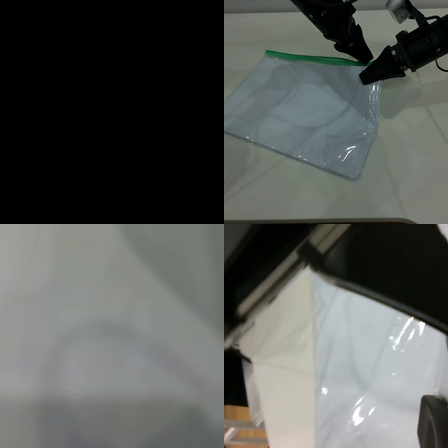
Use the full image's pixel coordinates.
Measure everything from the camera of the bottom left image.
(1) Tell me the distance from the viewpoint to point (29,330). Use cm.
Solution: It's roughly 21.2 centimeters from the lens.
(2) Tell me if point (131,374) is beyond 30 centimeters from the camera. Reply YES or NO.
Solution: NO.
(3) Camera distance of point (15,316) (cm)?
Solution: Depth: 21.3 centimeters.
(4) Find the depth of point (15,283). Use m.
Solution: I'd estimate 0.215 meters.
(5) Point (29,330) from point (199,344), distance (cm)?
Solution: The distance is about 6.2 centimeters.
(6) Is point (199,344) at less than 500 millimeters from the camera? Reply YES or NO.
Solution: YES.
